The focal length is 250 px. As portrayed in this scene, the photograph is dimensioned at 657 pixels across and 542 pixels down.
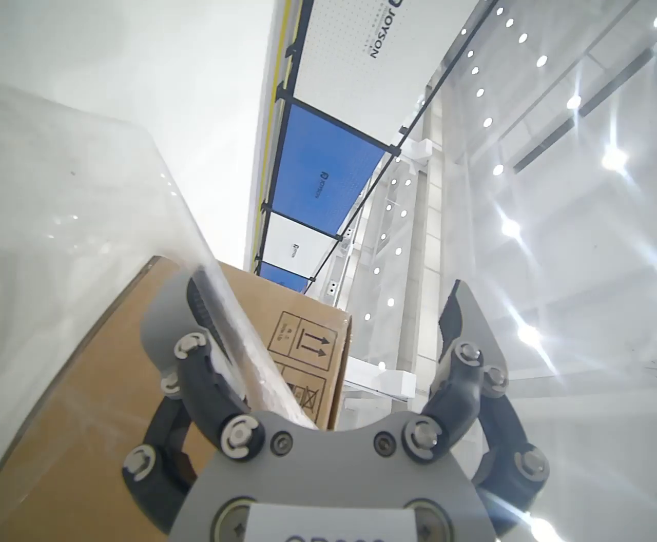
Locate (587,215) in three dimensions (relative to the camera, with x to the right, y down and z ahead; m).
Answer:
(6.661, -1.475, 5.999)

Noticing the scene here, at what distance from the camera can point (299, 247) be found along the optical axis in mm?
3824

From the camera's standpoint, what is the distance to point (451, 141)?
10.804 metres

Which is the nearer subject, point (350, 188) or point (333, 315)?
point (333, 315)

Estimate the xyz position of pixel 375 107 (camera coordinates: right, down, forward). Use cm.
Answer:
(32.4, -132.6, 194.1)

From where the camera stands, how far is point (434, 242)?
9959 millimetres

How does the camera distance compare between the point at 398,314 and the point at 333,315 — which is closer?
the point at 333,315

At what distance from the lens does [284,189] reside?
293.1 cm

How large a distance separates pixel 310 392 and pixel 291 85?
2.435 meters

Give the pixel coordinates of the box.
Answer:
[103,411]

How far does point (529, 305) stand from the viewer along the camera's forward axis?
21.951 feet

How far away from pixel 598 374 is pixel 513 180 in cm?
645.7

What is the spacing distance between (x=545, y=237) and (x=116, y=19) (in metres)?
9.191

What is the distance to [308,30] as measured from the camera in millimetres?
1633

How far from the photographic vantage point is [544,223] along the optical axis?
697.4 centimetres

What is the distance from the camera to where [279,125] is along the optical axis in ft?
7.523

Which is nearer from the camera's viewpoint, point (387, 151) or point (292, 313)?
point (292, 313)

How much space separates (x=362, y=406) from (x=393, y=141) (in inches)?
370.71
